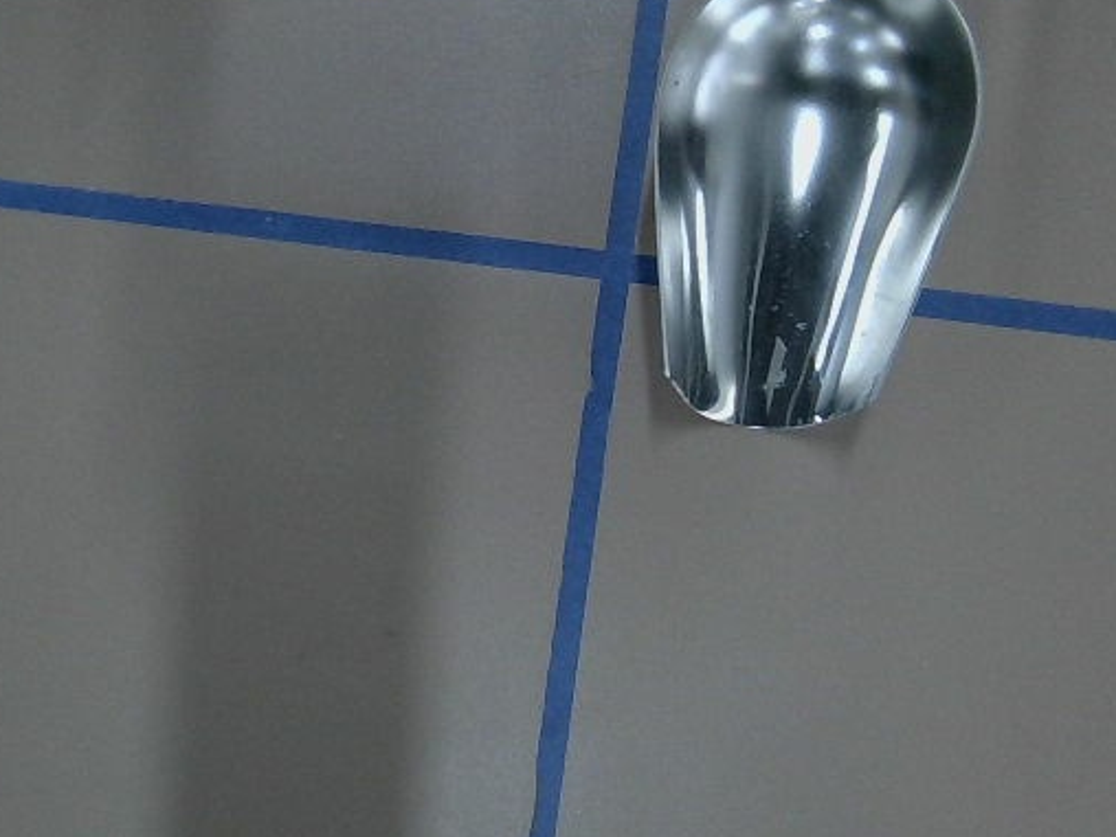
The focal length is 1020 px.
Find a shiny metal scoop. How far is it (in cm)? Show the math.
Location: (818, 91)
Edge pixels: (657, 179), (958, 179)
Size in the image = 958 - 657 = 301 px
Actual size ~ 9.2 cm
Distance = focal length * actual size / size in the image = 1020 * 9.2 / 301 = 31.2 cm
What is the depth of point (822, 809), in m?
0.357
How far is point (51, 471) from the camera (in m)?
0.366
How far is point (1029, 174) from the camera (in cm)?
34.6
